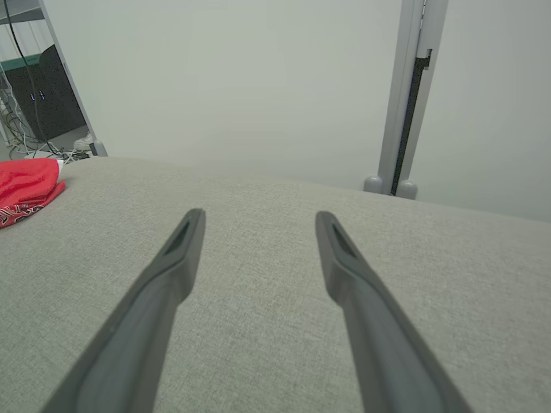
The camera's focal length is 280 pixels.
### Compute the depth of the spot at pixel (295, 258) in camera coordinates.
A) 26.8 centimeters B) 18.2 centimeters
A

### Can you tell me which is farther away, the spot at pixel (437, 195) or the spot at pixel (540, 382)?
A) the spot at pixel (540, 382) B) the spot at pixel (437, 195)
B

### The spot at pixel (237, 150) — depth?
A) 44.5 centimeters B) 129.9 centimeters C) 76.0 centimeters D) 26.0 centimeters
C

